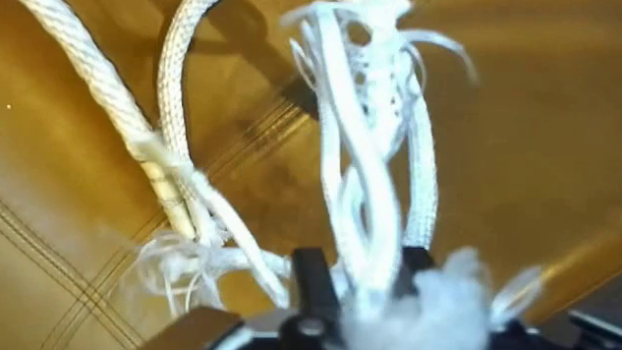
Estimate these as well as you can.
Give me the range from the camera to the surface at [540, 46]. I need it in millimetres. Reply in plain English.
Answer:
Seen from the camera, the surface at [540, 46] lies at a depth of 447 mm.
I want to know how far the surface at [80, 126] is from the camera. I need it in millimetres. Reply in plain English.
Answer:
The surface at [80, 126] lies at roughly 427 mm from the camera.
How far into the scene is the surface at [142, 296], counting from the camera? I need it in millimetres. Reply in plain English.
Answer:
The surface at [142, 296] sits 452 mm from the camera.
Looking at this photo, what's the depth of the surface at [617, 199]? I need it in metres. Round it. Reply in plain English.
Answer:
From where the picture was taken, the surface at [617, 199] is about 0.47 m away.
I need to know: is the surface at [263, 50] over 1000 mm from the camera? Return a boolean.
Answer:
false
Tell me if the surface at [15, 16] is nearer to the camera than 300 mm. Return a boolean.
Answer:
false
